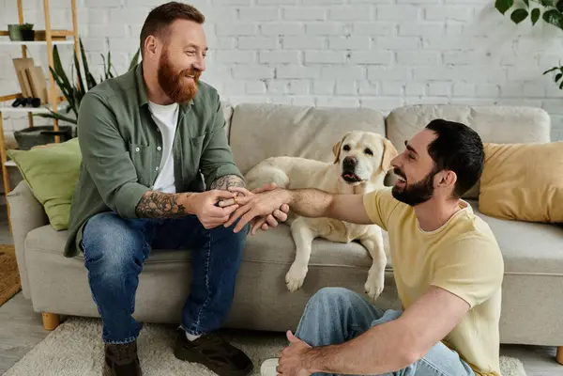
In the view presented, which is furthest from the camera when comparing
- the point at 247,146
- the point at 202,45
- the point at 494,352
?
the point at 247,146

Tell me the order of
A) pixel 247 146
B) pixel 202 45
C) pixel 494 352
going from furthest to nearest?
pixel 247 146 > pixel 202 45 > pixel 494 352

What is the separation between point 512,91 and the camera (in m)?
3.07

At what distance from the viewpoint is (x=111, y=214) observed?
1880 millimetres

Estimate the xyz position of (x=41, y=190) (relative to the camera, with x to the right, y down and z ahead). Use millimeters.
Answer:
(-958, 9, 2180)

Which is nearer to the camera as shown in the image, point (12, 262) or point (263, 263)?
point (263, 263)

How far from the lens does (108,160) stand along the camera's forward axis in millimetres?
1819

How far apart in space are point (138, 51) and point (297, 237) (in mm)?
1627

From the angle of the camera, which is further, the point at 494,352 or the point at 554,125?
the point at 554,125

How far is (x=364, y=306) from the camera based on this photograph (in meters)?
1.52

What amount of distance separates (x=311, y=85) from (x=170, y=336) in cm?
167

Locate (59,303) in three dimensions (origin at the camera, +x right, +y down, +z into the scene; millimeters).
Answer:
(-897, 465, 2205)

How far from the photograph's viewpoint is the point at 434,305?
1.21 m

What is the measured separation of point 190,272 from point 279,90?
1.47 m

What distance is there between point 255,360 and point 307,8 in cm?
197

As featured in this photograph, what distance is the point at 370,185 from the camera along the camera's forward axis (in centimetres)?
216

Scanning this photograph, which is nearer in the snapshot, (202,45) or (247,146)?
(202,45)

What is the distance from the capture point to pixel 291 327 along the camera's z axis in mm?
2137

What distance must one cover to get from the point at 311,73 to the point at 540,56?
4.13ft

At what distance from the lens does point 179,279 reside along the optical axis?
2.12 m

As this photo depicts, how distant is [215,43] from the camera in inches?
126

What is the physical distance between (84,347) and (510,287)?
5.32 feet

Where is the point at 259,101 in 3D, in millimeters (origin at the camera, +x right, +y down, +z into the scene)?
(-131, -512, 3250)
